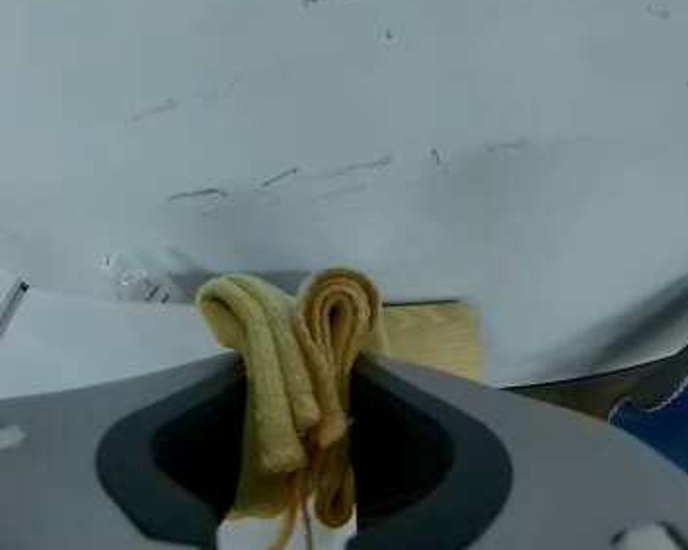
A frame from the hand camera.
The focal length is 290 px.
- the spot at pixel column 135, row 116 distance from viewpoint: 19 cm
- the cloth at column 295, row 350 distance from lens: 9 cm
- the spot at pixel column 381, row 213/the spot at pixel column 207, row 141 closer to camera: the spot at pixel column 207, row 141
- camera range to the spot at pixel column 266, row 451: 8 cm
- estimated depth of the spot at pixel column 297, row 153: 22 cm
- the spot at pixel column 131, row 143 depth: 22 cm
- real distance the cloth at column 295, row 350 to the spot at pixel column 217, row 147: 20 cm
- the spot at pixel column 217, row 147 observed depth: 22 cm
